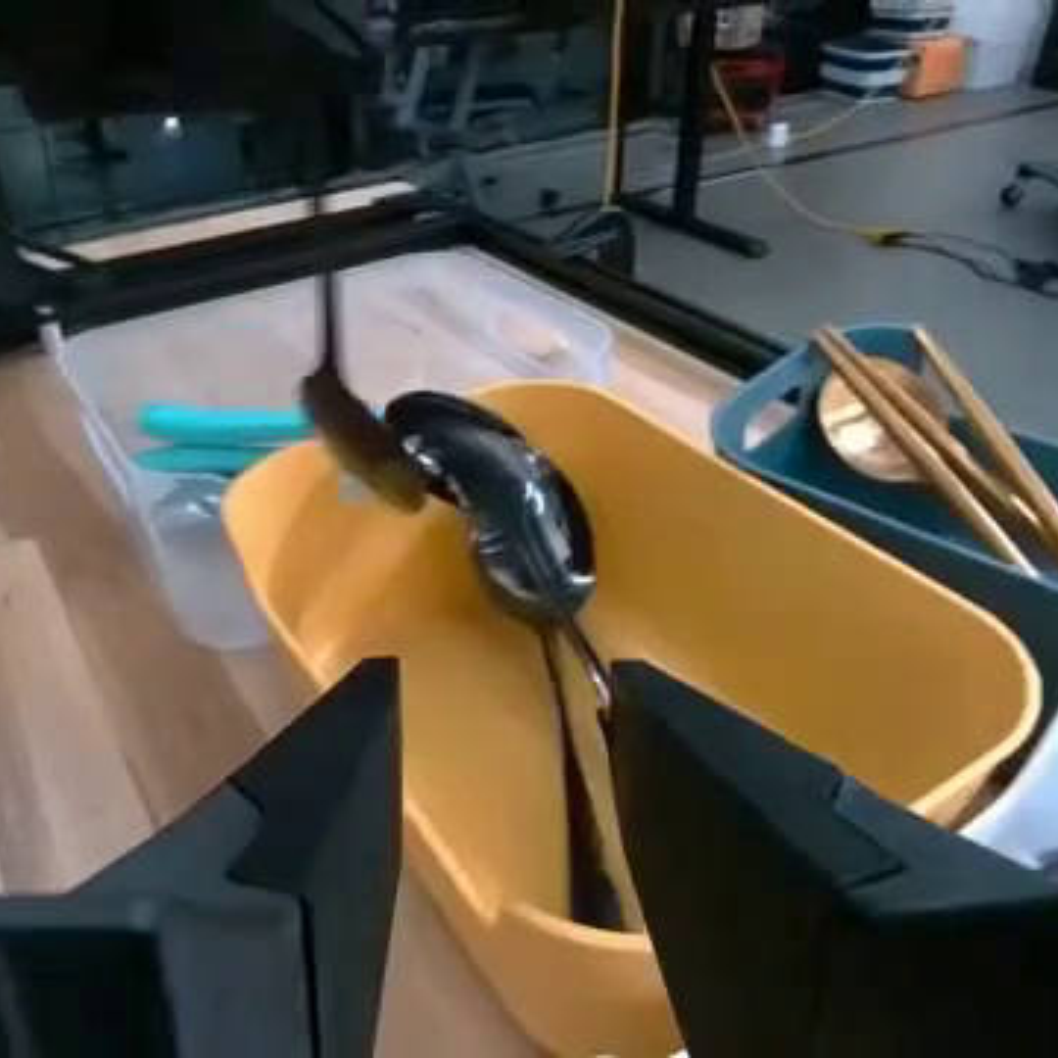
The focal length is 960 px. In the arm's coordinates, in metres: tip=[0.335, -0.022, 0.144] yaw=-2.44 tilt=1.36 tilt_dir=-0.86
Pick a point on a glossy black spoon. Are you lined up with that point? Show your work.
Glossy black spoon: at (495, 506)
Spot straight below the gripper: below the image
Gap right in the image ≈ 0.006 m
Gap up in the image ≈ 0.186 m
Image right, in the arm's axes = (cos(yaw), sin(yaw)) = (cos(-2.44), sin(-2.44)) = (-0.764, -0.645)
Image up, in the arm's axes = (-sin(yaw), cos(yaw)) = (0.645, -0.764)
Move = gap right × image right + gap up × image up = 0.006 × (-0.764, -0.645) + 0.186 × (0.645, -0.764) = (0.115, -0.146) m
New position = tip + move = (0.335, -0.022) + (0.115, -0.146) = (0.450, -0.168) m
Distance to move = √(0.115² + (-0.146)²) = 0.186 m
Lined up (within 0.02 m)? 0.186 ≥ 0.02, so no
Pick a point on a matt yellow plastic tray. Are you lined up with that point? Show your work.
Matt yellow plastic tray: at (794, 662)
Spot straight below the gripper: below the image
Gap right in the image ≈ 0.091 m
Gap up in the image ≈ 0.135 m
Image right, in the arm's axes = (cos(yaw), sin(yaw)) = (cos(-2.44), sin(-2.44)) = (-0.764, -0.645)
Image up, in the arm's axes = (-sin(yaw), cos(yaw)) = (0.645, -0.764)
Move = gap right × image right + gap up × image up = 0.091 × (-0.764, -0.645) + 0.135 × (0.645, -0.764) = (0.018, -0.162) m
New position = tip + move = (0.335, -0.022) + (0.018, -0.162) = (0.353, -0.184) m
Distance to move = √(0.018² + (-0.162)²) = 0.163 m
Lined up (within 0.02 m)? 0.163 ≥ 0.02, so no
